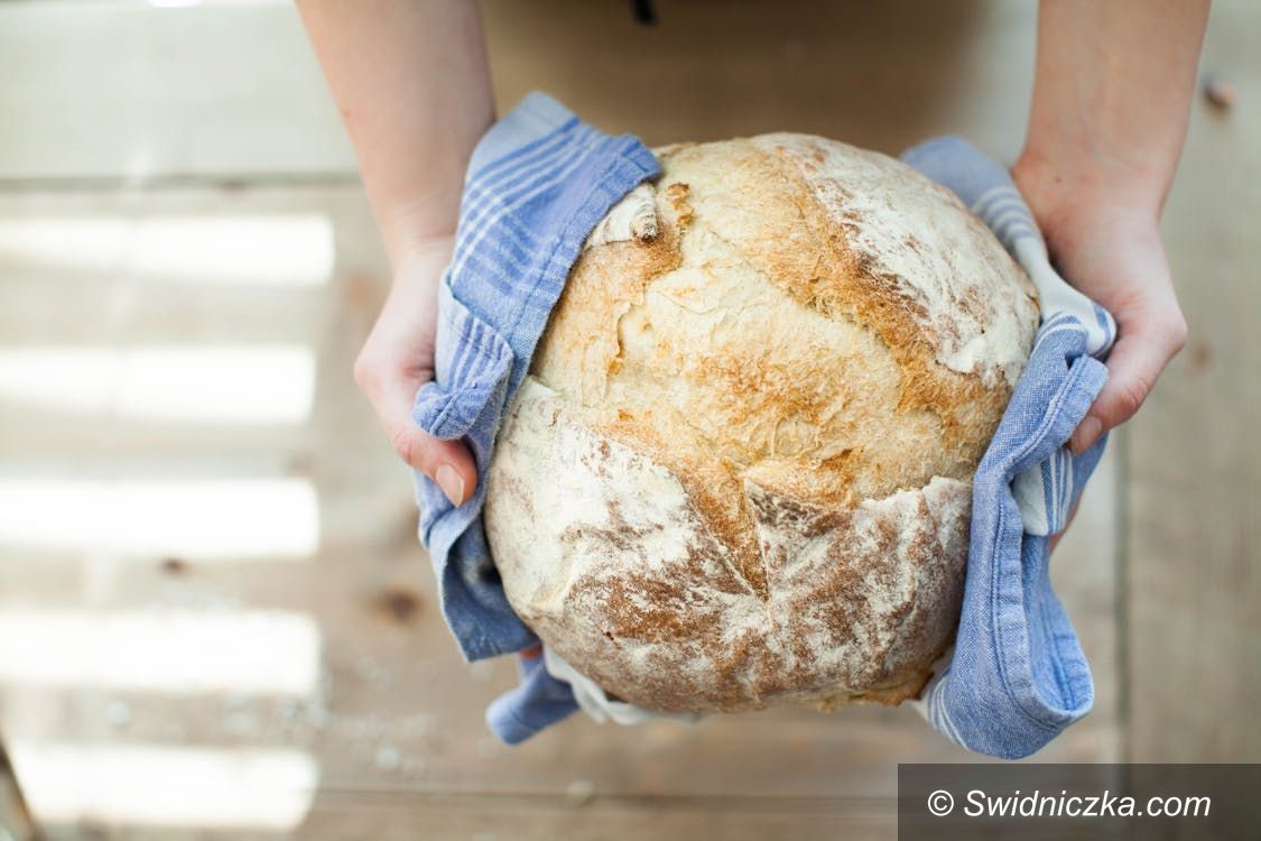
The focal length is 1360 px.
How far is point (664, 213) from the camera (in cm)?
58.0
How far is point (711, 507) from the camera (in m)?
0.55
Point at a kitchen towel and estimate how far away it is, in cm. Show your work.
Pixel: (498, 345)
Endpoints: (498, 733), (538, 93)
Size in pixels = √((538 − 498)² + (733 − 93)²) = 641 px
Physical size ≈ 28.4 cm
Distance = focal length × physical size ÷ size in pixels = 1360 × 28.4 ÷ 641 = 60.3 cm
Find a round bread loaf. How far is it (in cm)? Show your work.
Pixel: (758, 432)
Endpoints: (632, 699), (889, 159)
Size in pixels = √((889 − 632)² + (699 − 159)²) = 598 px
Physical size ≈ 24.8 cm
Distance = focal length × physical size ÷ size in pixels = 1360 × 24.8 ÷ 598 = 56.4 cm
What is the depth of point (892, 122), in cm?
83.4
